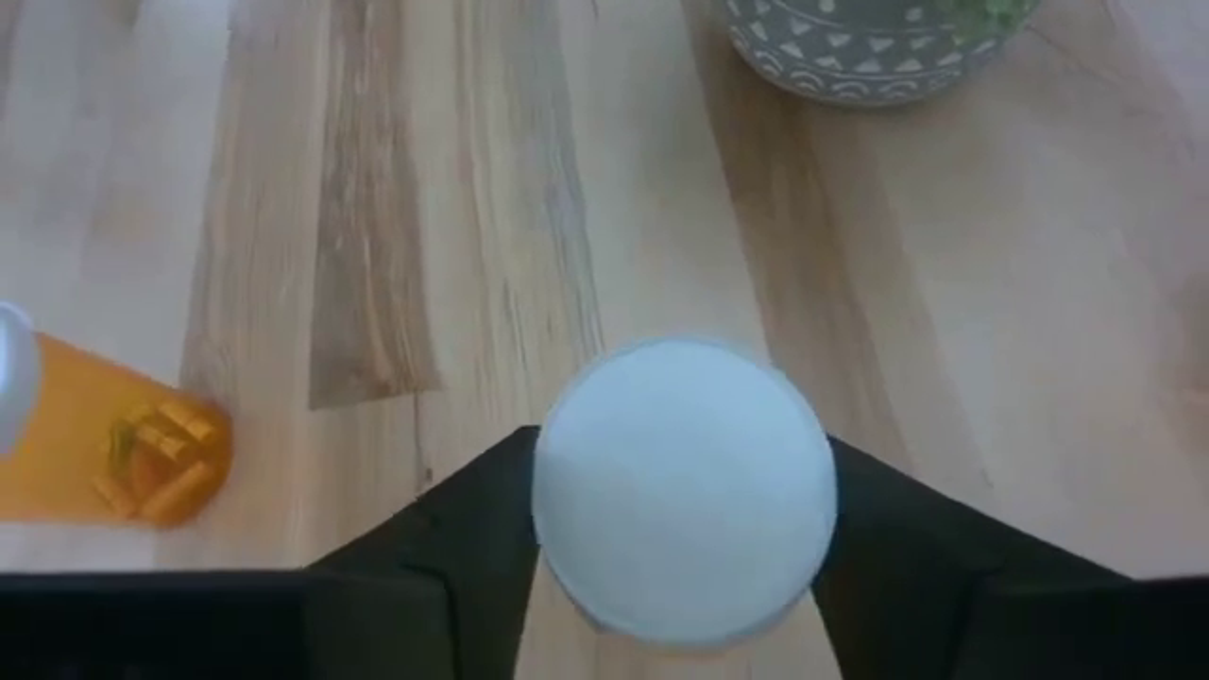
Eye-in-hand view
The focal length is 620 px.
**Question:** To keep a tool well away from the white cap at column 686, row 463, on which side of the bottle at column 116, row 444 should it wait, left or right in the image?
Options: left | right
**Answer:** left

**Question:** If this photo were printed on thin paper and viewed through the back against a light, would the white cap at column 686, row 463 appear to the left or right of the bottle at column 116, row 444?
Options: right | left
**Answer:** left

